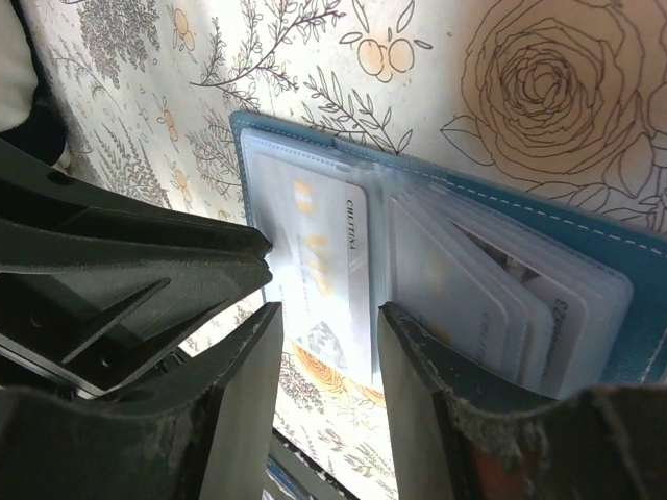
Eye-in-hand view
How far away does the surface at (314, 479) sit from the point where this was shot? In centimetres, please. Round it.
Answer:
It's 32 cm away.
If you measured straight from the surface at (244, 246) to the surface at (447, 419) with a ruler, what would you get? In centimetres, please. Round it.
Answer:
About 12 cm.
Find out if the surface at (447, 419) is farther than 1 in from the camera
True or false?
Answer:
True.
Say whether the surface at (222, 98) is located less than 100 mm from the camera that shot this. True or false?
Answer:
False.
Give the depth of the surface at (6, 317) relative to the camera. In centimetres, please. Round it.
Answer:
It's roughly 15 cm from the lens.
